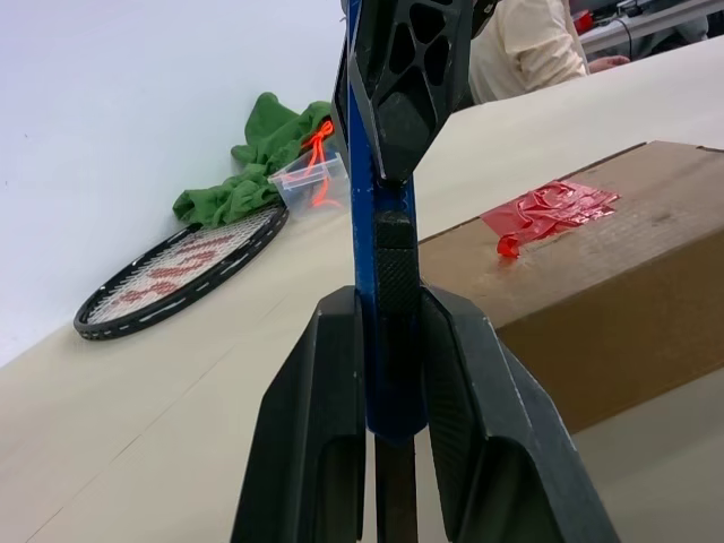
Depth check: is pixel (490, 268) in front of pixel (563, 277) from the camera's point of view?
no
If I'm looking through this camera, how far away is pixel (322, 307)? A rough figure will do. Tell me briefly.
About 83 mm.
How far into the scene is pixel (562, 276), counting from the camera? A rough figure will do. Tell me briefly.
Its depth is about 160 mm.
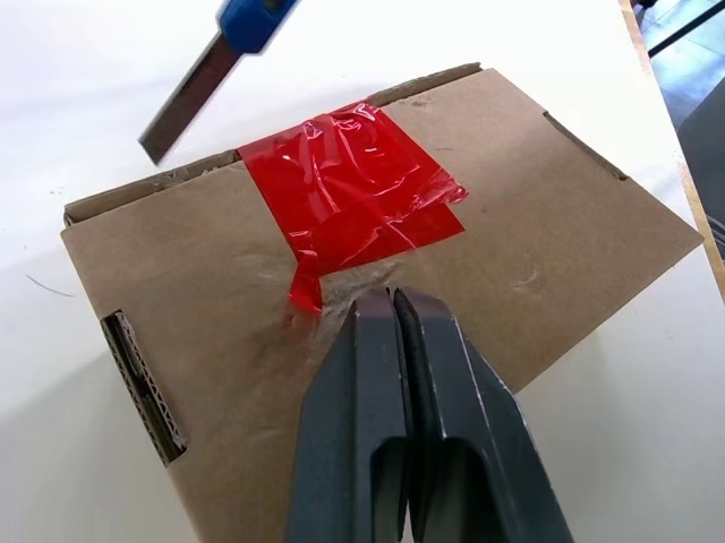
Depth check: is pixel (276, 312) in front of pixel (636, 62) from the camera's point of view?
yes
If I'm looking through this camera, how far away is pixel (101, 276)? A rough figure will do. Tell me briefly.
About 107 mm.
How far into the scene is pixel (79, 223), counting from the camera? A rough figure will do. Tell me briefly.
Its depth is about 114 mm.
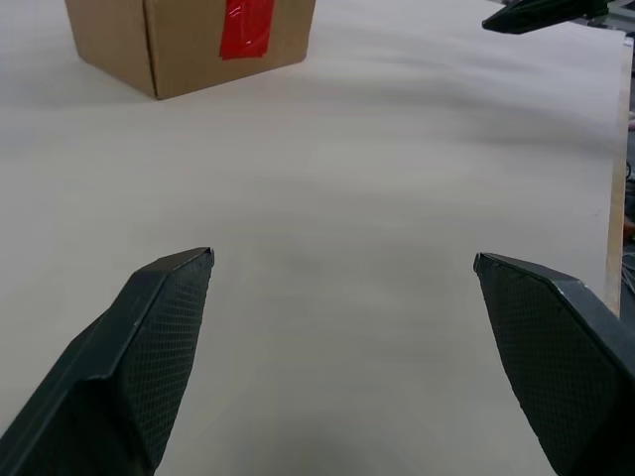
Depth check: is pixel (616, 325) in front of pixel (210, 39) from the camera's point of view?
yes
If I'm looking through this camera, how far away is pixel (208, 96)? A rough figure will do. Tell me briefly.
About 279 mm.
How far into the scene is pixel (124, 49), counting from the camera? A rough figure will do. Tell me briefly.
Its depth is about 256 mm.
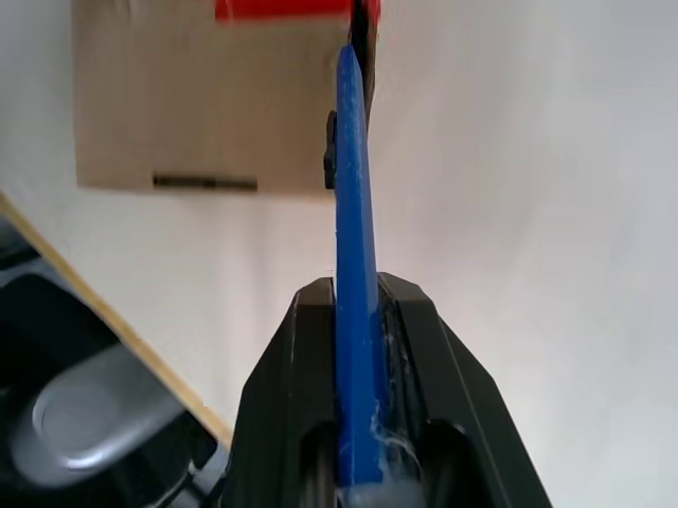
If I'm looking through this camera, how far away is pixel (336, 375)? A rough figure will do. Tell me briefly.
About 62 mm.
How far into the scene is pixel (353, 363), counting from the camera? A rough figure will do. Tell me briefly.
Its depth is about 63 mm.
